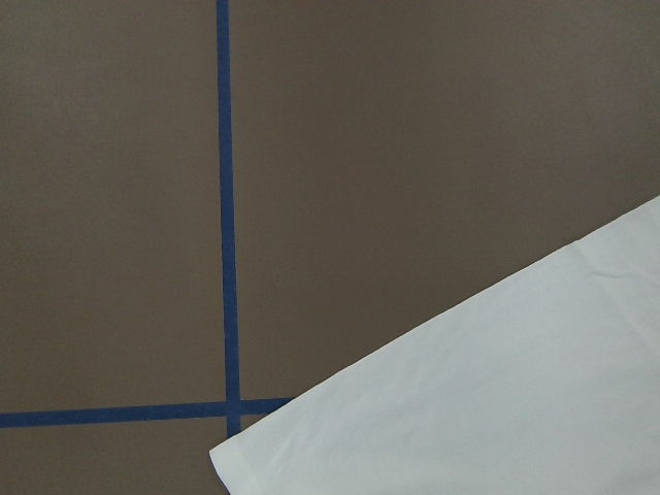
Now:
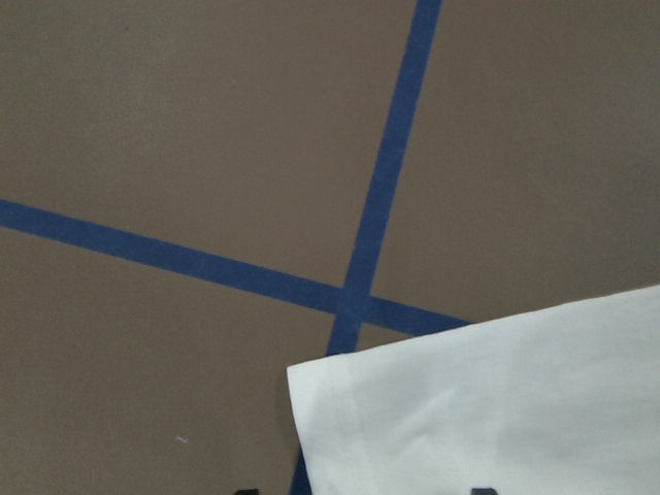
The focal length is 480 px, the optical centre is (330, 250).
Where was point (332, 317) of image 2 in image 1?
[224, 417]
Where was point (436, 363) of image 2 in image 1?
[280, 424]
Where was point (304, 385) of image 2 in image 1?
[219, 457]
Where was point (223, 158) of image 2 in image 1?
[145, 352]
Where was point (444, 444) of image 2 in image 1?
[294, 463]
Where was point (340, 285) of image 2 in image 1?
[223, 400]
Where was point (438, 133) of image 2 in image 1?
[252, 302]
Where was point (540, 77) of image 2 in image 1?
[298, 252]
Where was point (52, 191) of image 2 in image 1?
[63, 399]
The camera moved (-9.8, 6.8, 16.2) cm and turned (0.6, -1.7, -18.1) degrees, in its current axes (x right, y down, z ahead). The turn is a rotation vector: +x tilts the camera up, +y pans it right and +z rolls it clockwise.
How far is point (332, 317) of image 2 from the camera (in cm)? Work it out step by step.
In image 1: (224, 417)
Lens distortion: small
With the camera's turn undone = (224, 417) rotated by (-0.6, 1.7, 18.1) degrees = (191, 382)
Parallax in x = 191 - 332 = -141 px
Pixels from centre = 191 - 330 = -139 px
Depth = (focal length * move right - pixels from centre * move ahead) / parallax = (480 * (-9.8) - (-139) * 16.2) / (-141) = (-4704 - (-2251.8)) / (-141) = -2452.2 / (-141) = 17.4 cm
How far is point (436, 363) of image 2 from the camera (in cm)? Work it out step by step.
In image 1: (280, 424)
Lens distortion: small
With the camera's turn undone = (280, 424) rotated by (-0.6, 1.7, 18.1) degrees = (242, 407)
Parallax in x = 242 - 436 = -194 px
Pixels from centre = 242 - 330 = -88 px
Depth = (focal length * move right - pixels from centre * move ahead) / parallax = (480 * (-9.8) - (-88) * 16.2) / (-194) = (-4704 - (-1425.6)) / (-194) = -3278.4 / (-194) = 16.9 cm
